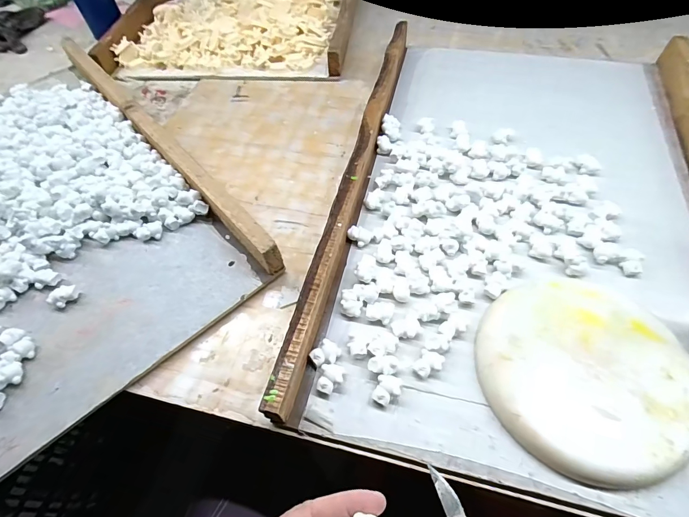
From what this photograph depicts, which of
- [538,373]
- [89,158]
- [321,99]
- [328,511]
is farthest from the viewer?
[321,99]

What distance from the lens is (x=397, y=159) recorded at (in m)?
0.464

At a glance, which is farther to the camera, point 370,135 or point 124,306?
point 370,135

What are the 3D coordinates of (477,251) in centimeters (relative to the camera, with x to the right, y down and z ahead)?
(13.1, -0.7, 38.1)

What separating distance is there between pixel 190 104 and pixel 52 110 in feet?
0.591

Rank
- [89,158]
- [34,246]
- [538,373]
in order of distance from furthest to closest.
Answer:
[89,158] → [34,246] → [538,373]

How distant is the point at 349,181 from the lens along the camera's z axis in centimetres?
40.8

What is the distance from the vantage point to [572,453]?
0.902ft

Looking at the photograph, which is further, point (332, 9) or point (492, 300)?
point (332, 9)

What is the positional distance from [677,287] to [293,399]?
36.8 centimetres

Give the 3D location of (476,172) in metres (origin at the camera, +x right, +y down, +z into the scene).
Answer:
(0.153, -0.100, 0.447)

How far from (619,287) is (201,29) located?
717 mm

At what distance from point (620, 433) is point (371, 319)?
203 mm

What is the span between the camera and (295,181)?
1.551 ft

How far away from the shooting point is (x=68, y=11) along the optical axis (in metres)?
0.780

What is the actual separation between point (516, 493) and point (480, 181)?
305 millimetres

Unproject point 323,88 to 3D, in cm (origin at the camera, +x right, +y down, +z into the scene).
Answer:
(-3.2, -25.8, 58.4)

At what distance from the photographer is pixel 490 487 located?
289 mm

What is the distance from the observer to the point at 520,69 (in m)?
0.565

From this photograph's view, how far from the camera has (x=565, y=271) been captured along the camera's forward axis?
1.227ft

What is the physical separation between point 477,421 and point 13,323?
435 mm

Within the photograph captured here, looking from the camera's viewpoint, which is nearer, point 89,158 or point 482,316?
point 482,316

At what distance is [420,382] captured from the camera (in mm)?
326
